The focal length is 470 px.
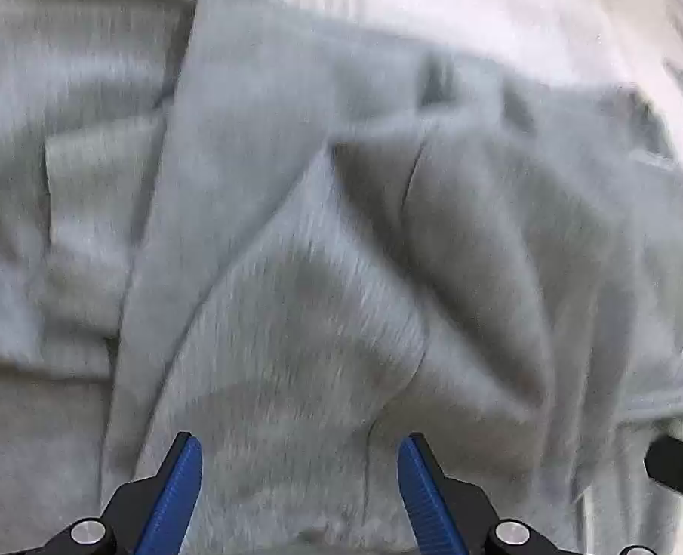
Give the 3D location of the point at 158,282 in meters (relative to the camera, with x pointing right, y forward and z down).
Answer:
(-0.075, 0.181, 0.001)

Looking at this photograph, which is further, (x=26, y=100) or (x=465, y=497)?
(x=26, y=100)

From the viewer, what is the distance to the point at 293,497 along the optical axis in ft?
0.617

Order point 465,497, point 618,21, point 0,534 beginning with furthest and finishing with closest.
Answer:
point 618,21, point 0,534, point 465,497

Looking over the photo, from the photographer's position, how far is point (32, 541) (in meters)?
0.155

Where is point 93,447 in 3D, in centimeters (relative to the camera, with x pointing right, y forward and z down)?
(-10.9, 17.5, 7.3)

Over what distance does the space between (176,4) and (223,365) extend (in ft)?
0.626

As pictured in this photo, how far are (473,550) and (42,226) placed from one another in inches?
8.16

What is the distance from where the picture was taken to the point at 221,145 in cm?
19.7

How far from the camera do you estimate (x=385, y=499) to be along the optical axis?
0.199 m

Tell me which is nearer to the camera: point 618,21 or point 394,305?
point 394,305

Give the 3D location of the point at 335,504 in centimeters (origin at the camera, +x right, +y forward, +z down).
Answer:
(-0.1, 19.3, 10.1)

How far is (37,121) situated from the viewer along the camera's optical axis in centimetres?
18.0

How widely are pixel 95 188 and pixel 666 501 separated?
0.438 m

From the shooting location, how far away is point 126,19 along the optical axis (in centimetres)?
20.3

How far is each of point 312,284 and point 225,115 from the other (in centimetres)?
8.9

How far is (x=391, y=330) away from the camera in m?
0.186

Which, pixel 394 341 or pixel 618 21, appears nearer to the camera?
pixel 394 341

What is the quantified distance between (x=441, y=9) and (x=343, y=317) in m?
0.258

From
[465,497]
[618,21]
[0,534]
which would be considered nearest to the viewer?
[465,497]

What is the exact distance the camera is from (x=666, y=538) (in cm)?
27.0

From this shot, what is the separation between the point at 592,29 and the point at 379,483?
42.4 cm

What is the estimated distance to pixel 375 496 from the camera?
0.198 meters
